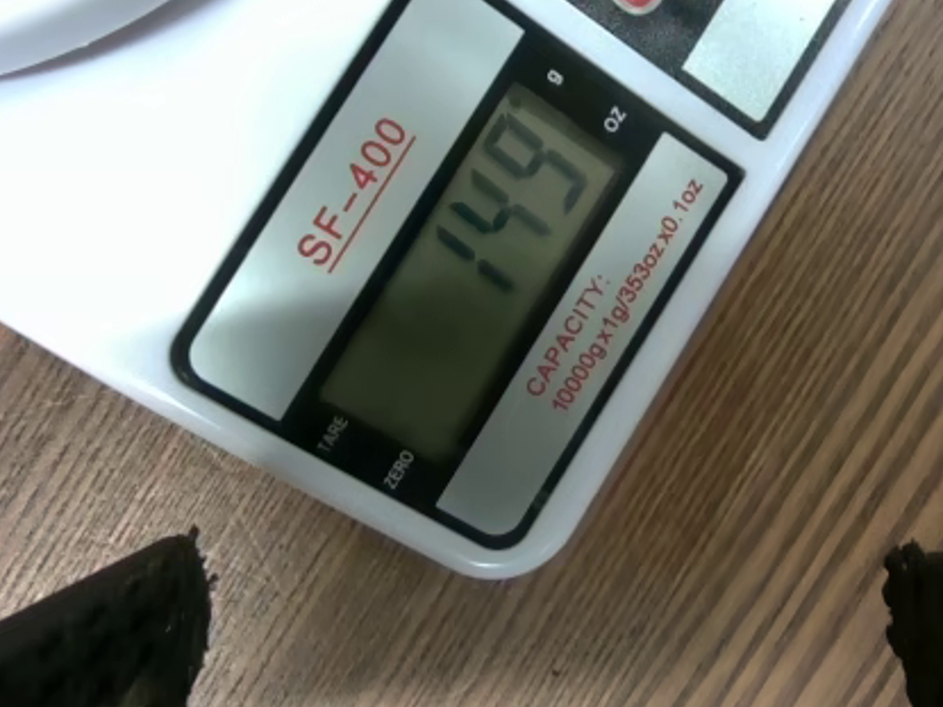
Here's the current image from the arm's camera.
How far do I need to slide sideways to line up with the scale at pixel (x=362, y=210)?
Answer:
27 mm left
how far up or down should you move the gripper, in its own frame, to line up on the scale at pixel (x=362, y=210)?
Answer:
42 mm up
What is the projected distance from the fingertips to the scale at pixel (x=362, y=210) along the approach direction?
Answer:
26 mm
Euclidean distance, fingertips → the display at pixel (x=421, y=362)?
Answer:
35 mm
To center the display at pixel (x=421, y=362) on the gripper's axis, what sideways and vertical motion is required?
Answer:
20 mm left / 21 mm up
